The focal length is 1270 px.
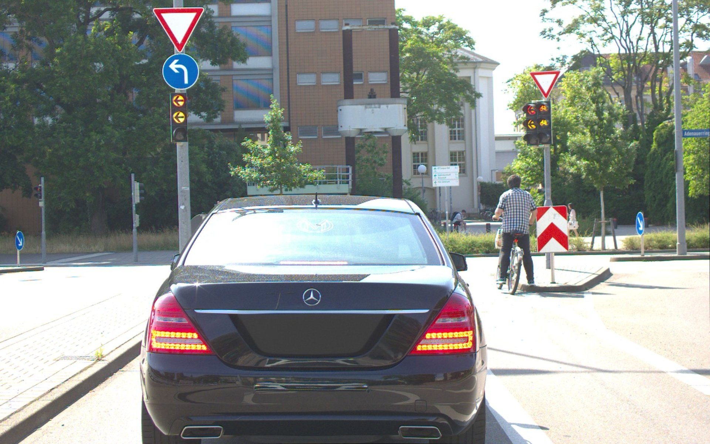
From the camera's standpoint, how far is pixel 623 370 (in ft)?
37.2

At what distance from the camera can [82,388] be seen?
941cm

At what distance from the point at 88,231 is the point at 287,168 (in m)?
19.4

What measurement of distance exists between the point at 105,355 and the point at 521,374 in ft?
11.9

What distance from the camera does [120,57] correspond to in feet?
191

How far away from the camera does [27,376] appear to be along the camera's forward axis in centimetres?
1003

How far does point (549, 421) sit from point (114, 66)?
2066 inches

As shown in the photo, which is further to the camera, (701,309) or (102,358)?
(701,309)

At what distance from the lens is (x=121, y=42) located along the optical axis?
190 feet

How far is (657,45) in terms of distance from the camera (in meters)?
75.5

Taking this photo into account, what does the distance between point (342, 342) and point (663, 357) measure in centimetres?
694

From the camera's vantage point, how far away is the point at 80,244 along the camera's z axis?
5870cm

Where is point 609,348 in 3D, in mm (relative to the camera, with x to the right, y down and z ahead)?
(2643, 1336, 13047)

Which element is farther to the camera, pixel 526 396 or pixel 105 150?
pixel 105 150

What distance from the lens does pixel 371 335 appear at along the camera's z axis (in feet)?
19.8

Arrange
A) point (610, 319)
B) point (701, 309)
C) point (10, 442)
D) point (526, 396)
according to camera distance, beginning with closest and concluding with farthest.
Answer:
point (10, 442)
point (526, 396)
point (610, 319)
point (701, 309)

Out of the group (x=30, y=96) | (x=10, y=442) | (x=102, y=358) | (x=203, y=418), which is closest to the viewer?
(x=203, y=418)

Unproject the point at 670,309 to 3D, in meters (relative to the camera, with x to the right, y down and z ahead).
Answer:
(4.34, 1.25, 17.31)

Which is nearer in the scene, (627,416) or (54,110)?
(627,416)

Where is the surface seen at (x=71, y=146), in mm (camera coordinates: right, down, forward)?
(-12742, -3206, 57509)

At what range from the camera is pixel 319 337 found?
19.3 feet

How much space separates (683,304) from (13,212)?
60655mm

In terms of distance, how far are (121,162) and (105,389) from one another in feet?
163
